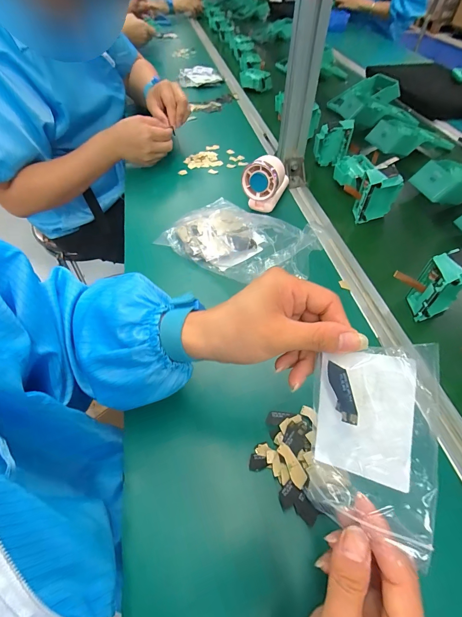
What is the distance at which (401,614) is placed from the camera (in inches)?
6.33

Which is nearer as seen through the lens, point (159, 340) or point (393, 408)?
point (393, 408)

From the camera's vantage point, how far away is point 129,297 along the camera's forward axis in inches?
9.90

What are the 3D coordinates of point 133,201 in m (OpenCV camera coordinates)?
(-0.192, -0.211, 0.612)

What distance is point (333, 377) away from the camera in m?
0.210

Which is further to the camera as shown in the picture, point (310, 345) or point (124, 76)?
point (124, 76)

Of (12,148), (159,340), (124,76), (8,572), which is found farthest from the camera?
(124,76)

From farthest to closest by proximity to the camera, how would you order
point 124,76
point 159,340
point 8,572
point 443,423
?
point 124,76, point 443,423, point 159,340, point 8,572

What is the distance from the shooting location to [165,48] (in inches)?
44.39

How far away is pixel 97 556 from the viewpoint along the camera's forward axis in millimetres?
200

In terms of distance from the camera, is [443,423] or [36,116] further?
[36,116]

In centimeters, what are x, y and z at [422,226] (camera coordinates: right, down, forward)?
(36.8, -15.7, 59.7)

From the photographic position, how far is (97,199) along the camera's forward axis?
0.733 m

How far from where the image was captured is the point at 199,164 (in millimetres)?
635

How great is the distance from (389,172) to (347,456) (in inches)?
17.88

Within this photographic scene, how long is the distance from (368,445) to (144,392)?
173 mm

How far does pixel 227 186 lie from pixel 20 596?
2.042ft

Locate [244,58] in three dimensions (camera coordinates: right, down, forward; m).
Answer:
(0.041, -0.791, 0.982)

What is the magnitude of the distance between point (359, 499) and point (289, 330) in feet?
0.358

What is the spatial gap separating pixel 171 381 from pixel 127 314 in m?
0.070

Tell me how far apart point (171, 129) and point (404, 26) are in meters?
1.557

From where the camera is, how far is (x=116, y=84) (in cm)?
66.1

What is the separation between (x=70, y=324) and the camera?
0.273 meters
